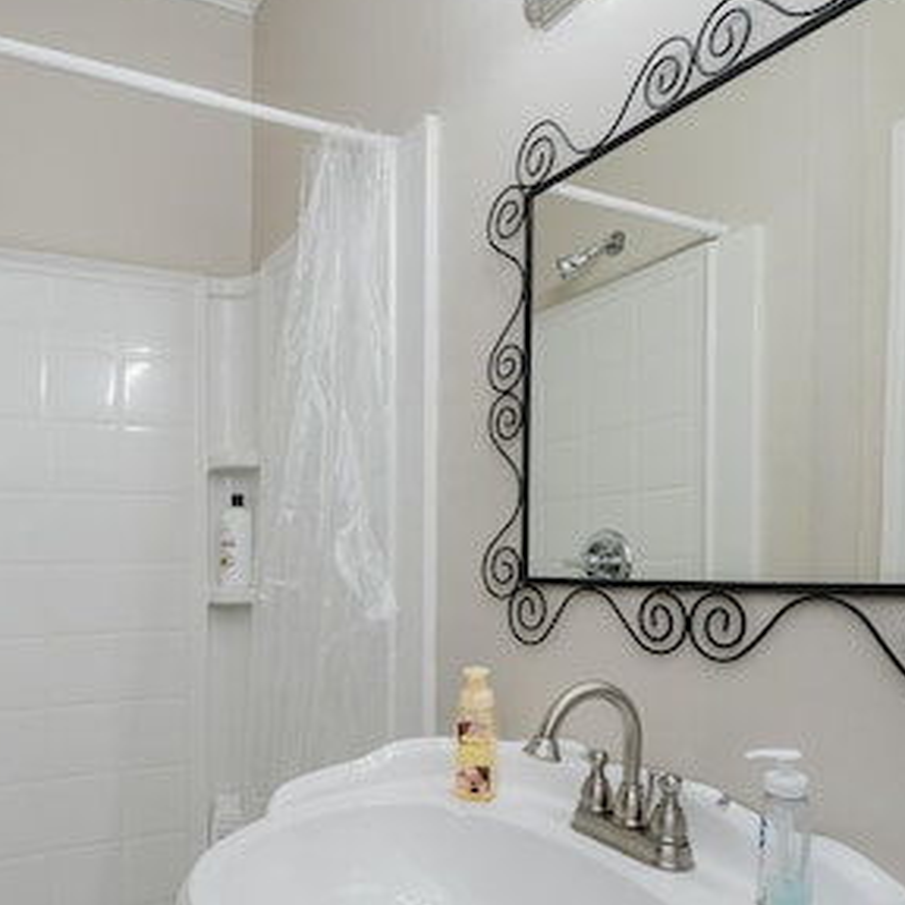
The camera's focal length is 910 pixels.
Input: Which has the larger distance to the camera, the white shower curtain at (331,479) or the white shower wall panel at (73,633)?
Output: the white shower wall panel
